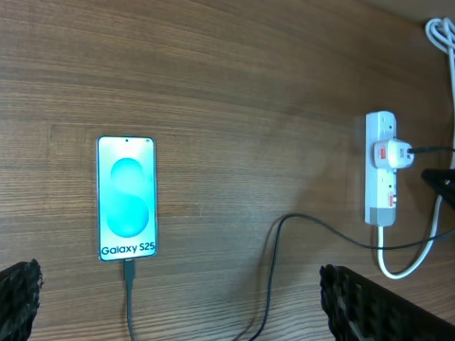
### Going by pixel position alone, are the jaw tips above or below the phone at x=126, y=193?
below

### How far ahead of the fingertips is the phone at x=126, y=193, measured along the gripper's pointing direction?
0.247 m

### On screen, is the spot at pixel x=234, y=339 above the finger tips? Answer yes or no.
no

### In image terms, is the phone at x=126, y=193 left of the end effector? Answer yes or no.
yes

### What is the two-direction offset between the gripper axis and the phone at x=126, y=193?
0.070 m left, 0.114 m down

